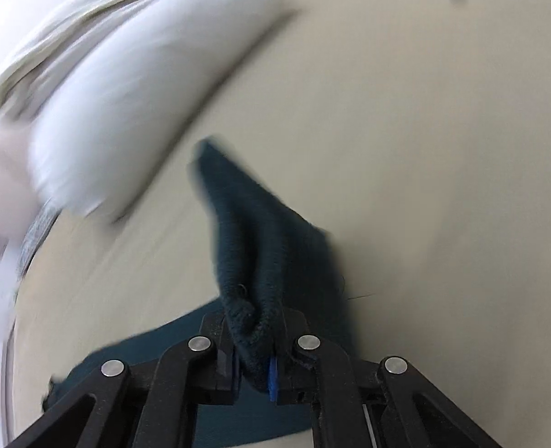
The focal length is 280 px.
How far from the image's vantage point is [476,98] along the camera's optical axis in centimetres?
20.9

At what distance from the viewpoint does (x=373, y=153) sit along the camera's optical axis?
0.844 feet

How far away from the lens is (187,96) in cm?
42.1

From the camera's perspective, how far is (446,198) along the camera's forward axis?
19.7 cm

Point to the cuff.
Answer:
[255, 284]

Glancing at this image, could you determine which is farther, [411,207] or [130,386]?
[411,207]

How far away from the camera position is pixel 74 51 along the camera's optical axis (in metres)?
0.32

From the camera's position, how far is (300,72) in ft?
1.27

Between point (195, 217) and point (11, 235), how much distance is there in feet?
5.82

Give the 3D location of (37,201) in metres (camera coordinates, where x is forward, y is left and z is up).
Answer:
(1.247, 1.417, 0.128)

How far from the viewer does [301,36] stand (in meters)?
0.45

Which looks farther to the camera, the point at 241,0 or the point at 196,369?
the point at 241,0

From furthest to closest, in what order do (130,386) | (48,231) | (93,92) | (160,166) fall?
(48,231), (160,166), (93,92), (130,386)

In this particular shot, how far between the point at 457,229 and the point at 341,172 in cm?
12.6

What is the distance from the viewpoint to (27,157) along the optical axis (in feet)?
3.69

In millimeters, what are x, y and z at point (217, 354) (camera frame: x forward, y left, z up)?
(80, 17, -41)

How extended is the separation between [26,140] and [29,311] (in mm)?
1014

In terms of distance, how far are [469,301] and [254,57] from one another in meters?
0.55
